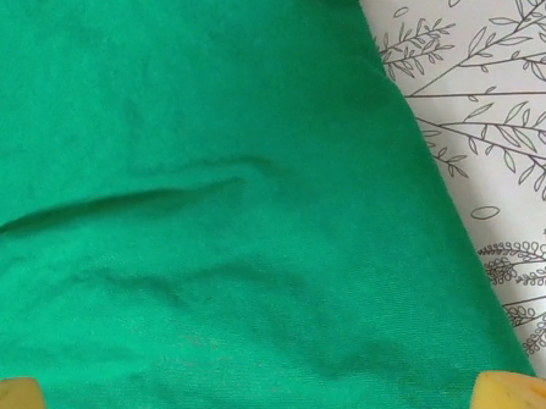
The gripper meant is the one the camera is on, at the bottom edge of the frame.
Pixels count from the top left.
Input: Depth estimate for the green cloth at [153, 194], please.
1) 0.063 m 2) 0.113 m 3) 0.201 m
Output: 3
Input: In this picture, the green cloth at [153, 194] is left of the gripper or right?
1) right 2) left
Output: 2
